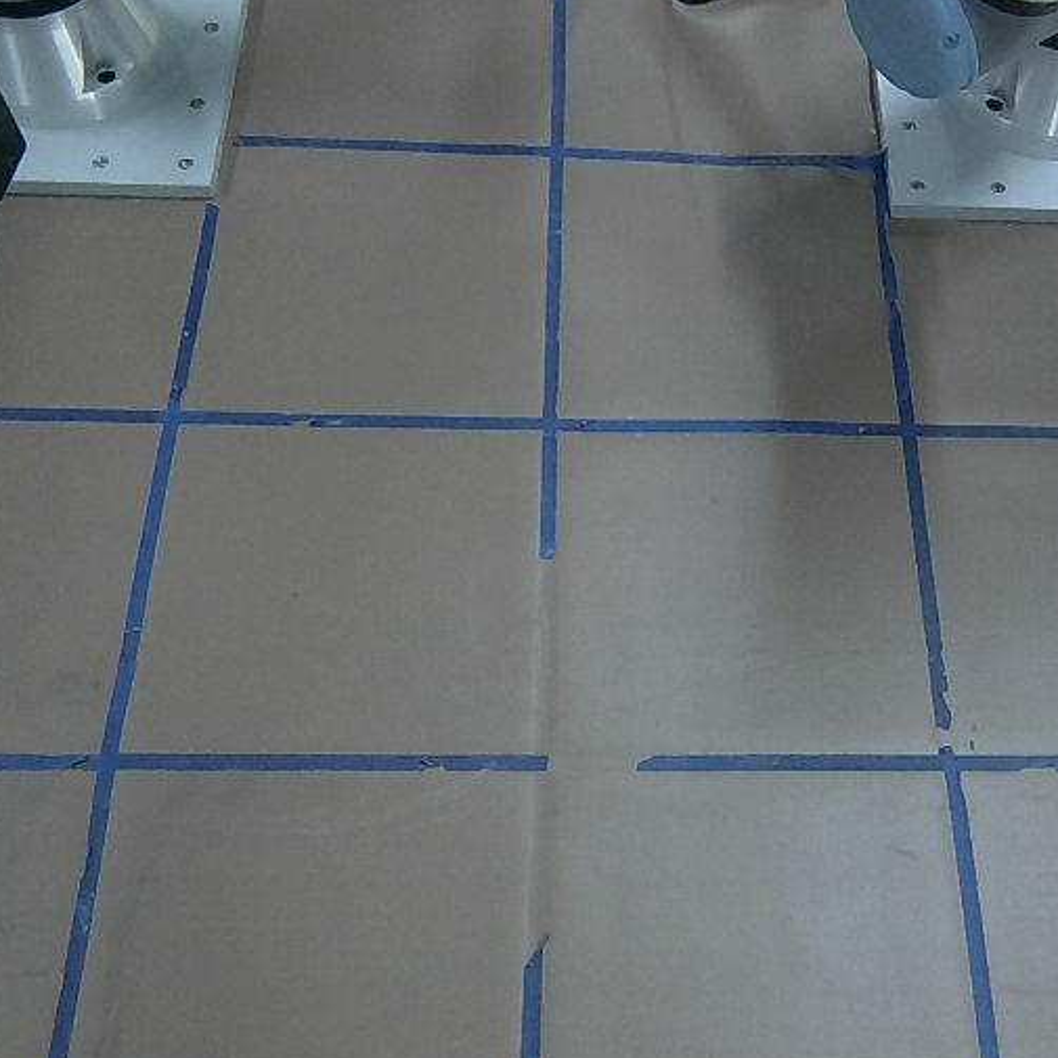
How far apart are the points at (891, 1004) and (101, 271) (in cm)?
71.4
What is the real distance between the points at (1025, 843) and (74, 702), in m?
0.56
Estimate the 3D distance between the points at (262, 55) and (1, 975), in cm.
70.4
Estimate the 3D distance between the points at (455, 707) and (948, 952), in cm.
31.4
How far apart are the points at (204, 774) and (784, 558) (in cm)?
37.5
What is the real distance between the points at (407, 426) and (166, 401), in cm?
16.0
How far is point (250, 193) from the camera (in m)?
1.05
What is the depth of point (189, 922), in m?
0.80
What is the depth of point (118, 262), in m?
1.02
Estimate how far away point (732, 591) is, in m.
0.91
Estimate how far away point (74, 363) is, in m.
0.98
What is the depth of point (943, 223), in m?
1.08
